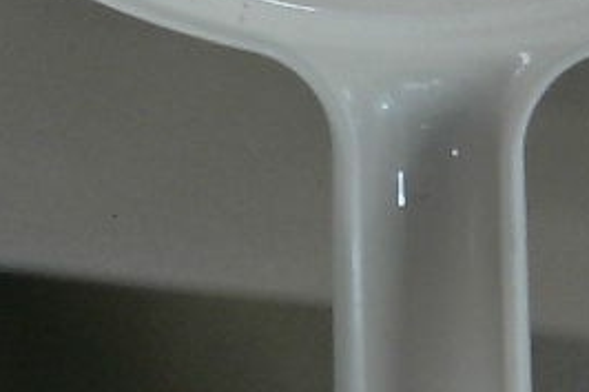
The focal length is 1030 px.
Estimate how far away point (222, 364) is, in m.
0.252
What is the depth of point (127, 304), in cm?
24.9
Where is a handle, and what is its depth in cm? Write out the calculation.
Location: (430, 207)
Endpoints: (338, 388), (530, 385)
Size in the image = sqrt((530 - 338)^2 + (388 - 385)^2) = 192 px
Physical size ≈ 2.9 cm
Distance from the camera = focal length * physical size / size in the image = 1030 * 2.9 / 192 = 15.6 cm
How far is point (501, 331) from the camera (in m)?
0.160
